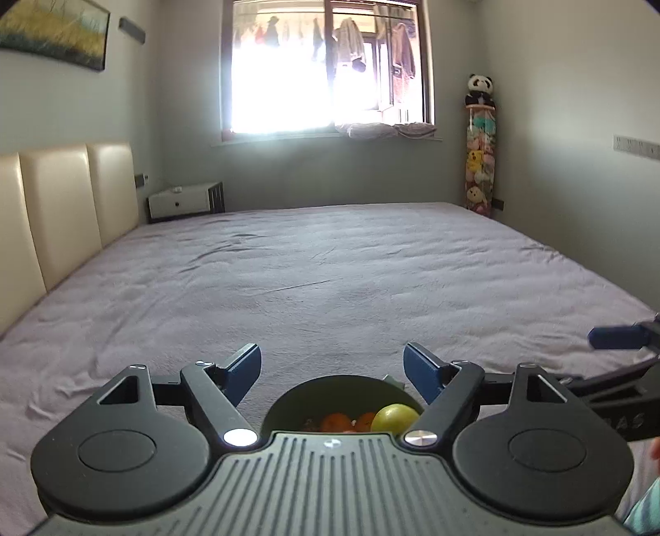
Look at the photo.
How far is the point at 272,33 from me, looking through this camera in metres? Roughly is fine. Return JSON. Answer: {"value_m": 2.0}
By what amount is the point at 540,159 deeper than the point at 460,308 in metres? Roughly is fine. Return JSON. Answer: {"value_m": 1.1}
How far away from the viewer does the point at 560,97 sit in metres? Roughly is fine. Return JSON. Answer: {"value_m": 1.4}
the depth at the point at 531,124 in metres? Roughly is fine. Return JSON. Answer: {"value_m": 1.7}
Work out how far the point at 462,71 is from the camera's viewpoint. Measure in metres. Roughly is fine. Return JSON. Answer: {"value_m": 2.1}
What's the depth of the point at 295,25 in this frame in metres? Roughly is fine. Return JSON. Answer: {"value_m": 2.0}
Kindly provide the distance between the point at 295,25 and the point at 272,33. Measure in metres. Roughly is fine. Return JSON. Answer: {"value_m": 0.2}
